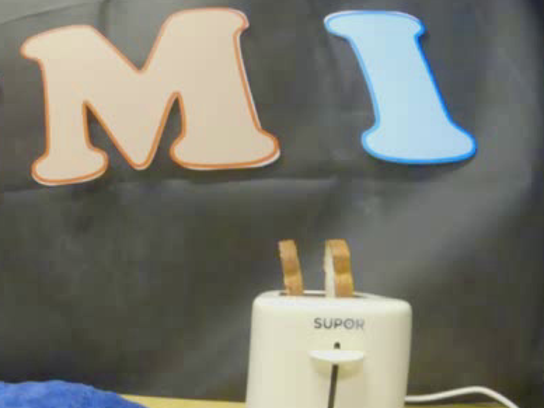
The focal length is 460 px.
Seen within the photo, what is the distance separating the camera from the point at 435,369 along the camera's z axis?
0.62 m

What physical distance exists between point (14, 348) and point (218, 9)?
789 mm

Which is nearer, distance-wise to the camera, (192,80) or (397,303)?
(397,303)

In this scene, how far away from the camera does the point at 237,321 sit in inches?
26.06

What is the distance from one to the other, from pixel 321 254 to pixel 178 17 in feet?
1.65

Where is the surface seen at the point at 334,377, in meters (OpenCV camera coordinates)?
(0.054, 0.136, 0.309)

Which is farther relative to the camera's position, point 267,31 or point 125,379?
point 267,31

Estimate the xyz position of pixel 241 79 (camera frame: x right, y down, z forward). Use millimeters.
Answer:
(-31, -230, 717)

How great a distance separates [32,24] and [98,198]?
0.44 m

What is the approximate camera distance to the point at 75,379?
25.25 inches

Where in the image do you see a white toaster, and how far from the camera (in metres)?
[327,387], 0.309 metres

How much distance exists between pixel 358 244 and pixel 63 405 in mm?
489

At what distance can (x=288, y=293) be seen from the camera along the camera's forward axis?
42.6 cm

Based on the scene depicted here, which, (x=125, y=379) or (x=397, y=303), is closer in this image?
(x=397, y=303)

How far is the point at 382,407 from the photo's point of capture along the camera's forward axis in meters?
0.30

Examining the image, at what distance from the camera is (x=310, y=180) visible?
700mm

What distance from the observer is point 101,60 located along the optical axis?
2.324 ft

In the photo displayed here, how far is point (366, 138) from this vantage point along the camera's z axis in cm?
71.1
